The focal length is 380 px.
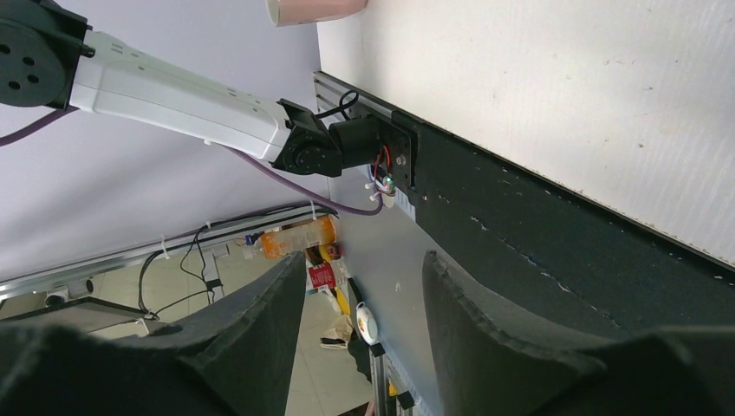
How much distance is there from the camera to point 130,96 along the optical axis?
33.8 cm

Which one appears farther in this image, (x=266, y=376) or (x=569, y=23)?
(x=569, y=23)

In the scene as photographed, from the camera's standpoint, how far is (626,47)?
7.50 inches

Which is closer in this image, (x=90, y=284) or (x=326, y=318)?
(x=90, y=284)

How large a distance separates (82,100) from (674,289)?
0.449 metres

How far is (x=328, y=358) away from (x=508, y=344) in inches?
128.42

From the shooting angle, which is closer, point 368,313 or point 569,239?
point 569,239

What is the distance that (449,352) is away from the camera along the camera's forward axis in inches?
4.05

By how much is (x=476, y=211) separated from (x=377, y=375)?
0.573 metres

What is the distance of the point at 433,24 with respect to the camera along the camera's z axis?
0.338 meters

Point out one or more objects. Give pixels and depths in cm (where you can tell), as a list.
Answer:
- pink mug [316,8]
- black rail [536,242]: 28.5 cm

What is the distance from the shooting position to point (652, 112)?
18.7 cm

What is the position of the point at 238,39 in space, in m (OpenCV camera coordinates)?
(-0.233, -0.311, 0.671)

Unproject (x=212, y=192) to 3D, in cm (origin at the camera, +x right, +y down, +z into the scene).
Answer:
(-32.4, -3.9, 77.9)

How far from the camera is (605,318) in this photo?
241 mm

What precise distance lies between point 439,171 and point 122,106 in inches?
12.22

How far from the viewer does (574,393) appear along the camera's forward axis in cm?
4.8

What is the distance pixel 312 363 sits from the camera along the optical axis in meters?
3.035
